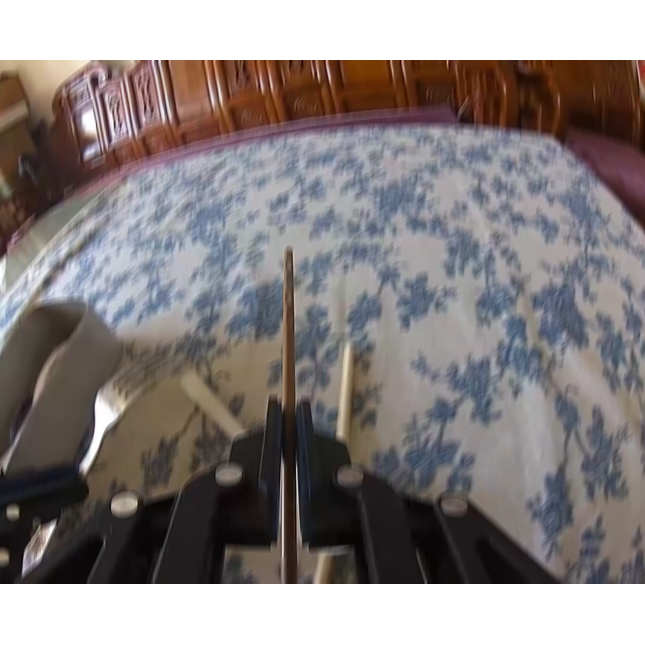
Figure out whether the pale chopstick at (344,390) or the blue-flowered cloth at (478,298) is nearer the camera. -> pale chopstick
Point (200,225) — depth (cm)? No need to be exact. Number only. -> 38
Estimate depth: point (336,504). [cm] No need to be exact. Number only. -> 7
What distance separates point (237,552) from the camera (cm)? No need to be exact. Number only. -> 14
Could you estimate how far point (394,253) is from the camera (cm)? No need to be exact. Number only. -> 27
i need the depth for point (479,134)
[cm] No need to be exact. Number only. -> 47
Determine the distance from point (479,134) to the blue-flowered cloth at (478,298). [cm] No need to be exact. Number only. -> 42
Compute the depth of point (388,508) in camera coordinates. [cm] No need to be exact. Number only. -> 7
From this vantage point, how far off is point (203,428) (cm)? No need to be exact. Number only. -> 19
